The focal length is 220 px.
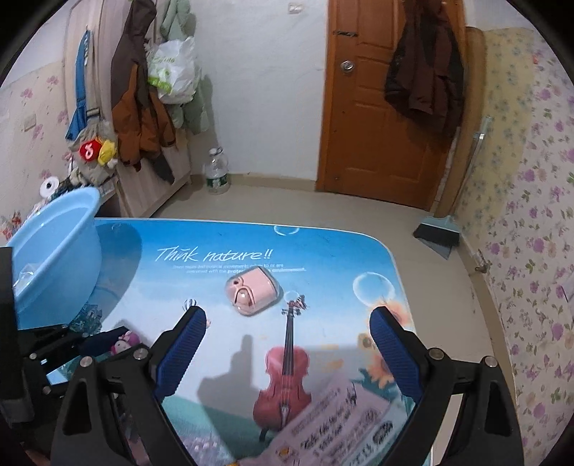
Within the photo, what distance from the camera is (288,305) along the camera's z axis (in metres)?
0.21

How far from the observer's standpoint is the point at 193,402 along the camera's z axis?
129mm

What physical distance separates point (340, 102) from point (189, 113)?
89.7 cm

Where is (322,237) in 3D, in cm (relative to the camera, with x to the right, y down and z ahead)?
(4.8, -0.9, 29.4)

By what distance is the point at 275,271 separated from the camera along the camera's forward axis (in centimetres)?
24.4

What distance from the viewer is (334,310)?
0.672 feet

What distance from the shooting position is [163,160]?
3.655 feet

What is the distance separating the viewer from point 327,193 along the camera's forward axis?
1.52m

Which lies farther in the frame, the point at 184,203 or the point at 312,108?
the point at 184,203

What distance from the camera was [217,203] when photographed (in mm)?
1397

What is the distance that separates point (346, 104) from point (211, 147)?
983 mm

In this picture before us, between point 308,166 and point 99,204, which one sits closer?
point 99,204

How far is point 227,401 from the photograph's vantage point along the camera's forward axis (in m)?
0.13

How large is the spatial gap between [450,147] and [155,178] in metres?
1.95

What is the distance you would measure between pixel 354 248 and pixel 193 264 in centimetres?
20.4

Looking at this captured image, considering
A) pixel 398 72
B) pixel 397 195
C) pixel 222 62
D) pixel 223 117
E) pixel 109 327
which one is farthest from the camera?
pixel 397 195

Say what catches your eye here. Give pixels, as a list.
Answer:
- dark coat (422, 76)
- wardrobe (100, 53)

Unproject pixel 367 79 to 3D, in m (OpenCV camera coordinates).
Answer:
(0.479, -0.980, 0.969)
